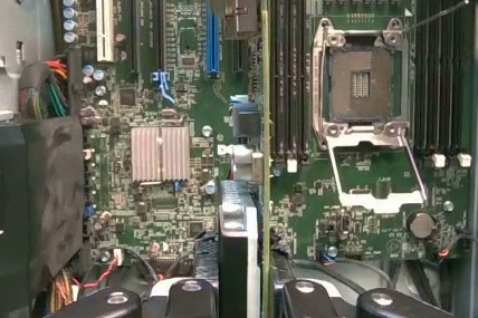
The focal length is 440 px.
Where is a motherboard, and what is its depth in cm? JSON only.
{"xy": [173, 92], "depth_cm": 34.4}
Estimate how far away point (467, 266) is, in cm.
35.6
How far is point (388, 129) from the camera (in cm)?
34.5
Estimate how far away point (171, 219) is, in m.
0.351
